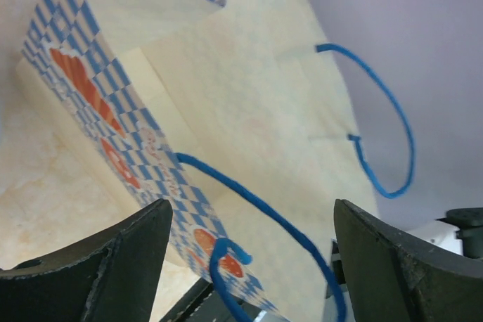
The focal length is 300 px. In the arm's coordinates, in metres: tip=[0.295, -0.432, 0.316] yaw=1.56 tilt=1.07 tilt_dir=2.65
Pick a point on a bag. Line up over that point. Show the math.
Bag: at (223, 63)
Spot straight below the gripper: (97, 188)
Error right in the picture: about 0.077 m
Error up in the picture: about 0.130 m
Picture right, in the arm's axes = (cos(yaw), sin(yaw)) = (cos(1.56), sin(1.56)) = (0.011, 1.000)
Picture up, in the arm's axes = (-sin(yaw), cos(yaw)) = (-1.000, 0.011)
Move = error right * picture right + error up * picture up = 0.077 * (0.011, 1.000) + 0.130 * (-1.000, 0.011) = (-0.129, 0.078) m
Target = tip + move = (0.295, -0.432) + (-0.129, 0.078) = (0.166, -0.354) m
Length of the move = sqrt((-0.129)^2 + 0.078^2) = 0.151 m
Lined up already (within 0.02 m)? 0.151 >= 0.02, so no
